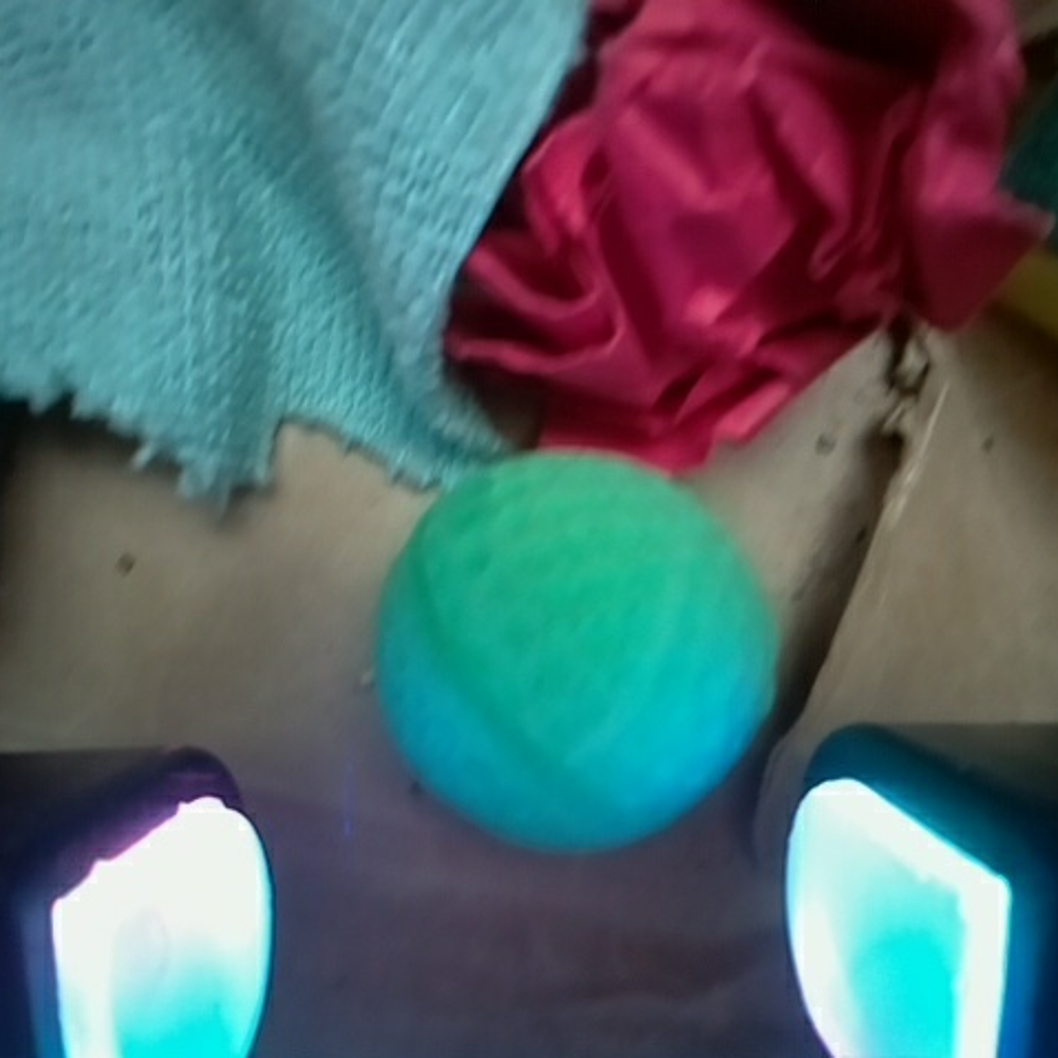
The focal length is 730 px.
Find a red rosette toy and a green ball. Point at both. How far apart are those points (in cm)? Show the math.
Red rosette toy: pixel (760, 199), depth ≈ 5.5 cm
Green ball: pixel (577, 650), depth ≈ 6.1 cm
Gap across the image ≈ 3.8 cm
Depth gap = 6.1 - 5.5 = 0.6 cm
Distance = √(gap across the image² + depth gap²) = √(3.8² + 0.6²) = 3.8 cm
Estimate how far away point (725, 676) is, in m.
0.065
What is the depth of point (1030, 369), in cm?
10.0
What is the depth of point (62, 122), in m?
0.069
